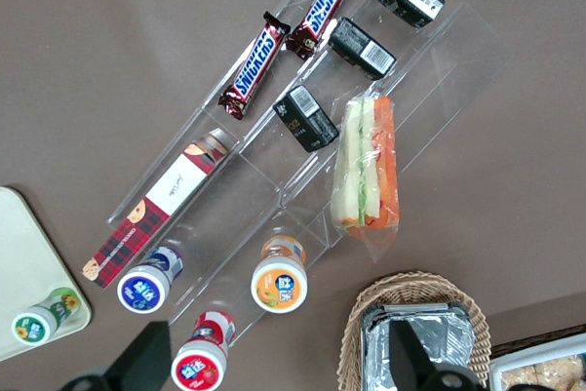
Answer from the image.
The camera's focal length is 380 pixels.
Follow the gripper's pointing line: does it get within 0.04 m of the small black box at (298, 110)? no
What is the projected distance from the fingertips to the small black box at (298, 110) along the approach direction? About 271 mm, forward only.
